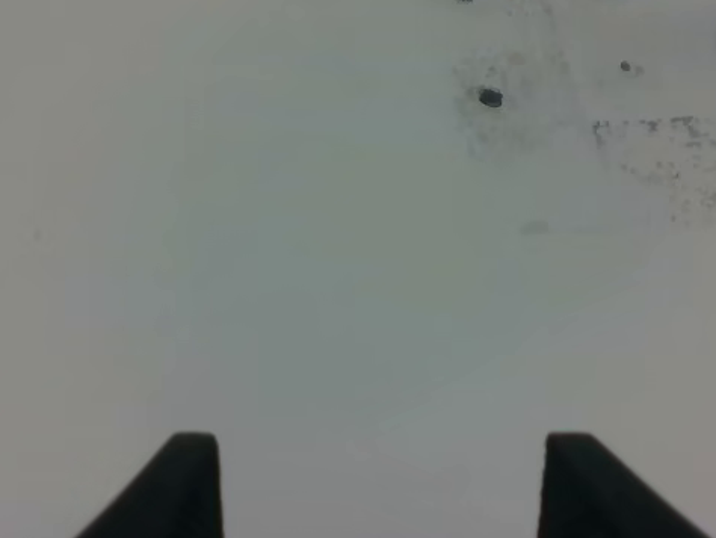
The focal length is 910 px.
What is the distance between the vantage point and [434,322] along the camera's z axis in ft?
1.206

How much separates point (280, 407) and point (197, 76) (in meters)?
0.171

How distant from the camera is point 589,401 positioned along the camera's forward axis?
353 mm

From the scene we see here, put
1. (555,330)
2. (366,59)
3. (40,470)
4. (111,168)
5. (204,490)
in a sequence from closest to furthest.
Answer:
(204,490)
(40,470)
(555,330)
(111,168)
(366,59)

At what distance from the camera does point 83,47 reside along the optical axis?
0.435 metres

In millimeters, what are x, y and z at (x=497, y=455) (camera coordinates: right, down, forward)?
(52, 69, 341)

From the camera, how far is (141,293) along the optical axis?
1.213ft

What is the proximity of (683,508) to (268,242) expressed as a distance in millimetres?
189

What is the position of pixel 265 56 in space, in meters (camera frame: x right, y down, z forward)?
(-0.045, -0.102, 0.437)

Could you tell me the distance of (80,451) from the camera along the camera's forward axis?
336 millimetres

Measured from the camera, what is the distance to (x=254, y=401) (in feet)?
1.141

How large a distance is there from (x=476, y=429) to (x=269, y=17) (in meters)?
0.230

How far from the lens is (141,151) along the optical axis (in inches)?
15.96

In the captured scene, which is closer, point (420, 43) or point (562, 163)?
point (562, 163)

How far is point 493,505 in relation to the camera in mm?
331

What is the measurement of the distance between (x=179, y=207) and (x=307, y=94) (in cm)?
8.4

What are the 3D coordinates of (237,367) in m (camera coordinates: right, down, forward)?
(-0.046, 0.038, 0.354)

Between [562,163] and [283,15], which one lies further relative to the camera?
[283,15]

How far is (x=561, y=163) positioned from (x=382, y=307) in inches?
4.35

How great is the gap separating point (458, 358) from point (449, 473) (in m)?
0.046

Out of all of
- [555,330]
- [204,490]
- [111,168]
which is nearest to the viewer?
[204,490]

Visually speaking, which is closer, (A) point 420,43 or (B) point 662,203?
(B) point 662,203

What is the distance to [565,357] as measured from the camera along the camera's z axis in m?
0.362
